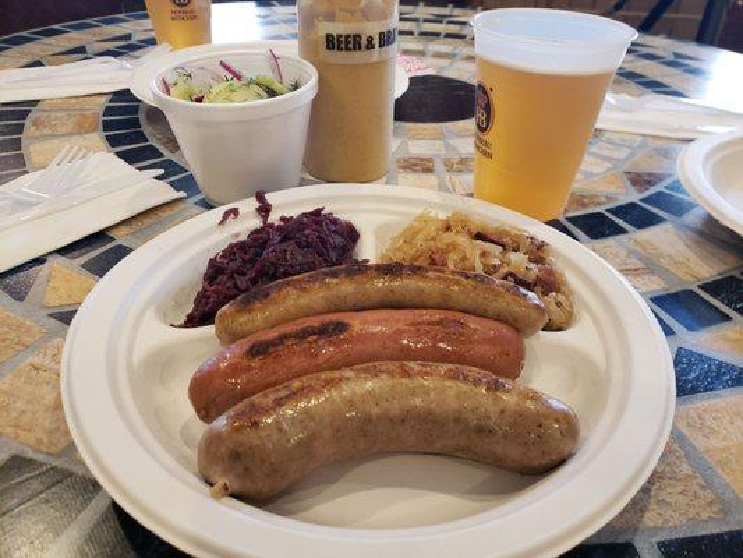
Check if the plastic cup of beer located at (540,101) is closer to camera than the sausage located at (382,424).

No

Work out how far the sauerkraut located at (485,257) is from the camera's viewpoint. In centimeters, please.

37.0 cm

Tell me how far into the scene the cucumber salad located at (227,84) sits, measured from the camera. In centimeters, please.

40.5 cm

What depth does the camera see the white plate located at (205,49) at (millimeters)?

466 mm

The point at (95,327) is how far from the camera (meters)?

0.314 m

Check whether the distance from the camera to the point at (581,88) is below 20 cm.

No

